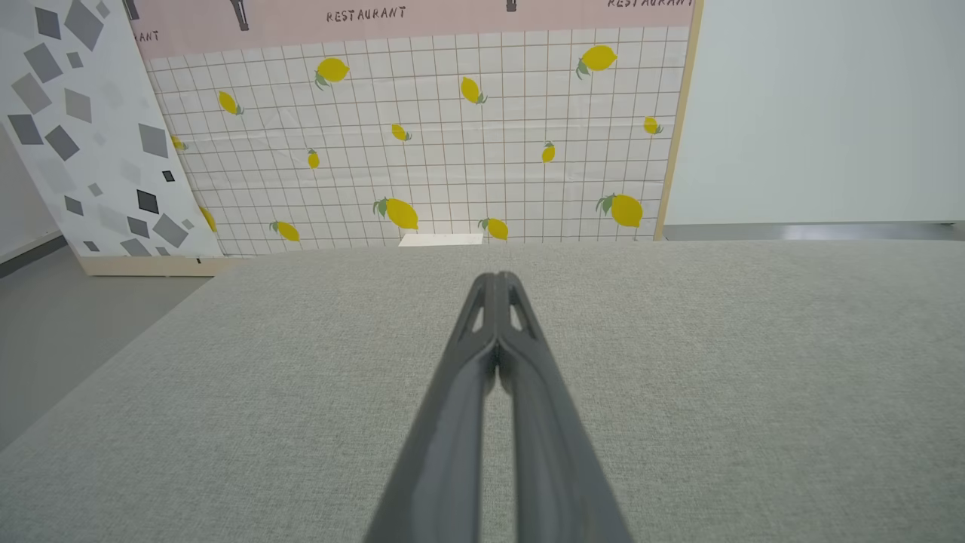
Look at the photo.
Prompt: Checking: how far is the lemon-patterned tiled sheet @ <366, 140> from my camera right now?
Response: Close to 90.1cm.

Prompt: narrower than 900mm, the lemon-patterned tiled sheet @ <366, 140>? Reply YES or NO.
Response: YES

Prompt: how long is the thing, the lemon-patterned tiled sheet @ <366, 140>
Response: around 124.8cm

